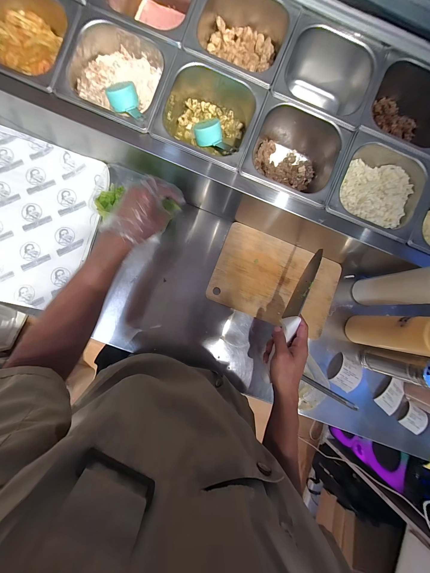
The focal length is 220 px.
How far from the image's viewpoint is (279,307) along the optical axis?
1.769 ft

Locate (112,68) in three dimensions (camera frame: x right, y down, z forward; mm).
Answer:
(-195, -417, 429)

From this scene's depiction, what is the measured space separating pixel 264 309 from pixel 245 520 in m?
0.389

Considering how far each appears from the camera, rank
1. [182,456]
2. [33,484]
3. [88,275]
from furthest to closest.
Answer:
[88,275] > [182,456] > [33,484]

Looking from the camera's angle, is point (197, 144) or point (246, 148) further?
point (197, 144)

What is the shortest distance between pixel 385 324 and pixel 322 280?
0.161 metres

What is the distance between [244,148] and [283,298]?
1.089ft

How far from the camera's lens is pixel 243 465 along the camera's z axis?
23.5 centimetres

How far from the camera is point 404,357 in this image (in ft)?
1.510

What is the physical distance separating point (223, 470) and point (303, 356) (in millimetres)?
225

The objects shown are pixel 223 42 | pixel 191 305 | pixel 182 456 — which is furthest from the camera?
pixel 191 305

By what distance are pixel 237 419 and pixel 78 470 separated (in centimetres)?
20.2

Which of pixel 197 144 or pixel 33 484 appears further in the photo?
pixel 197 144

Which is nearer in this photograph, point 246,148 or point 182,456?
point 182,456

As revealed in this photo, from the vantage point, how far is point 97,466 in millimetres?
173

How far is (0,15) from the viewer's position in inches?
16.29

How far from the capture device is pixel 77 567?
121 millimetres

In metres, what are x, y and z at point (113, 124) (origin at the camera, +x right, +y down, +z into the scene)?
(-0.190, -0.303, 0.421)

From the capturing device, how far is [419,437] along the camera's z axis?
551mm

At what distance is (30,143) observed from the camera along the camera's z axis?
0.522 meters

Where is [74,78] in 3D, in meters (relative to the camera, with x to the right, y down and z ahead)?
(-0.258, -0.380, 0.411)

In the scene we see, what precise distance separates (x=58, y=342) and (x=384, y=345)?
22.85 inches

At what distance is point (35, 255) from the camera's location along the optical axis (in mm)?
500
